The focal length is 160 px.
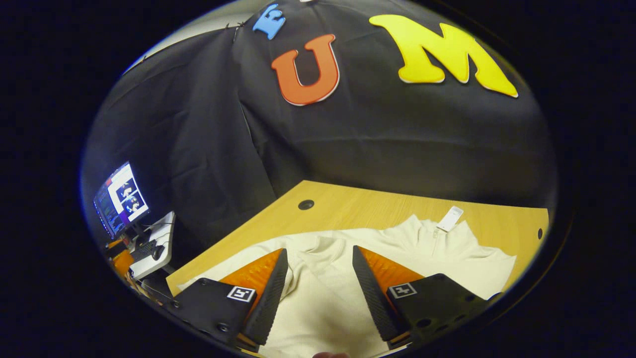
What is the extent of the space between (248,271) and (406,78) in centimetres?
48.6

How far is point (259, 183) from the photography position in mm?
812

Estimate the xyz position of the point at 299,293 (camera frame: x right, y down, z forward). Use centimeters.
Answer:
(-3.3, 22.2, 21.8)

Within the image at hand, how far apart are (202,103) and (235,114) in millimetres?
201

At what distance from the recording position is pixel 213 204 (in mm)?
814

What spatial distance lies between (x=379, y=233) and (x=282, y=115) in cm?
56.8

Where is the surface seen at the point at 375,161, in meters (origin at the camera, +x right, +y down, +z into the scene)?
(0.173, -0.075, 0.454)

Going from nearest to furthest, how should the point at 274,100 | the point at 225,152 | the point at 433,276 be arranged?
the point at 433,276 < the point at 274,100 < the point at 225,152

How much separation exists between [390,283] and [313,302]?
20.4 cm

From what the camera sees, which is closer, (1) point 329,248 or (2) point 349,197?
(1) point 329,248

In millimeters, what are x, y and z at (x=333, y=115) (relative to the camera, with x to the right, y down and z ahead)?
(47, -235, 445)

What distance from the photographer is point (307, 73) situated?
400mm

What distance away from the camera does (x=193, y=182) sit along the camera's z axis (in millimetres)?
728

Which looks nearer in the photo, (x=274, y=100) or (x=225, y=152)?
(x=274, y=100)

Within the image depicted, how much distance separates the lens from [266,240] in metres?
0.38

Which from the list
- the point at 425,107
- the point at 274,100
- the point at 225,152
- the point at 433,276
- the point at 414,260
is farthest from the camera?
the point at 225,152

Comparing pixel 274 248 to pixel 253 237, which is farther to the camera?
pixel 253 237

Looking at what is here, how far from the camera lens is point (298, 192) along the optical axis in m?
0.64

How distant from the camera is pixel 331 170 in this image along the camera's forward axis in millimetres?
581

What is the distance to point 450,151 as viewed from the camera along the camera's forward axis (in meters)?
0.29

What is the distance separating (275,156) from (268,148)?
0.207 feet

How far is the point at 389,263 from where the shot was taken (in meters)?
0.10

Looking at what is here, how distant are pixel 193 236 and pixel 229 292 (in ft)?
3.35
